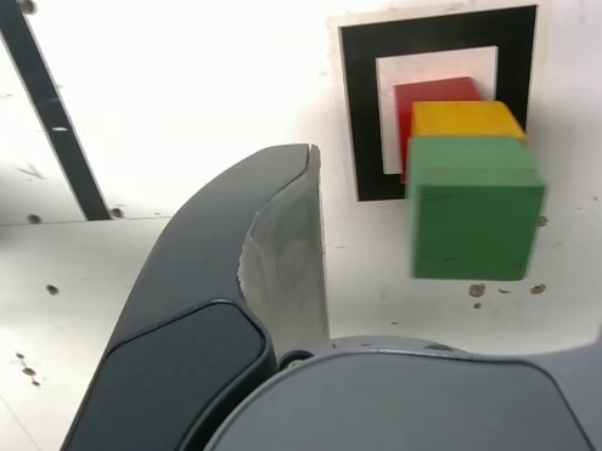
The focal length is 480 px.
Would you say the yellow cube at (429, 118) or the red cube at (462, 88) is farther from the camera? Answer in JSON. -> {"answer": "red cube"}
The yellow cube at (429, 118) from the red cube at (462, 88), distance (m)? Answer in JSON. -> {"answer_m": 0.053}
